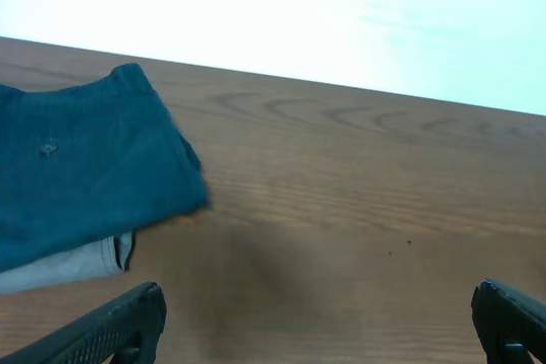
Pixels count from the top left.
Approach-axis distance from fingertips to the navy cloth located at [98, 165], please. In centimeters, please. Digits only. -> 25.6
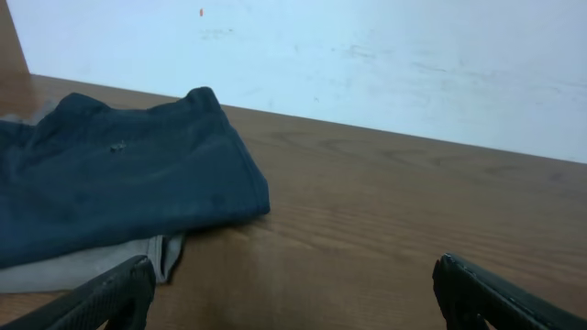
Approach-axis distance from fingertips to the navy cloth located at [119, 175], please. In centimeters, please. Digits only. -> 17.6
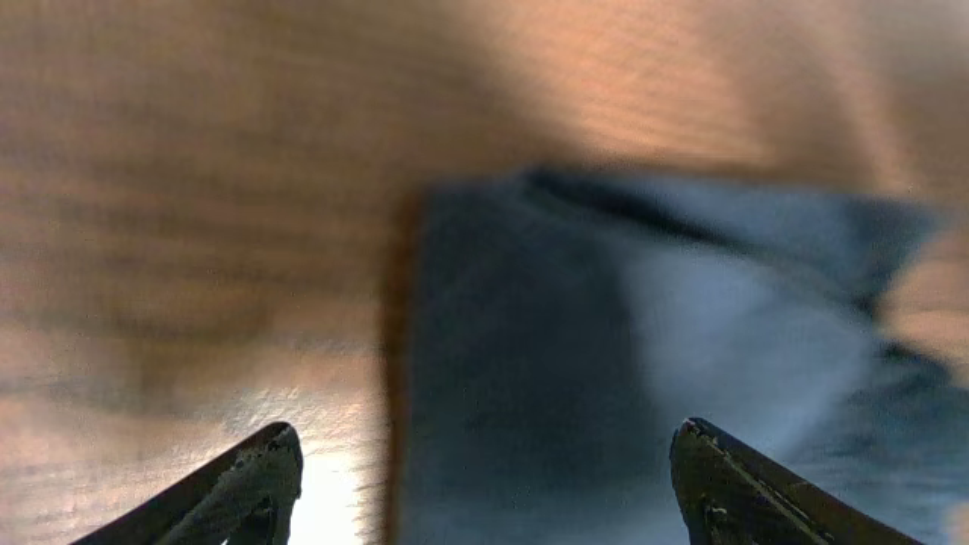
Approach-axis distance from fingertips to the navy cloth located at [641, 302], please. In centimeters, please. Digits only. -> 8.2
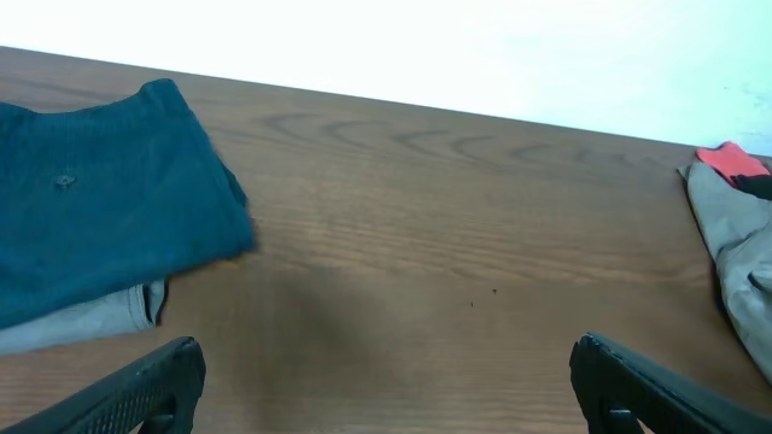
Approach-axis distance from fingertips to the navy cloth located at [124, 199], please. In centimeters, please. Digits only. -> 25.6
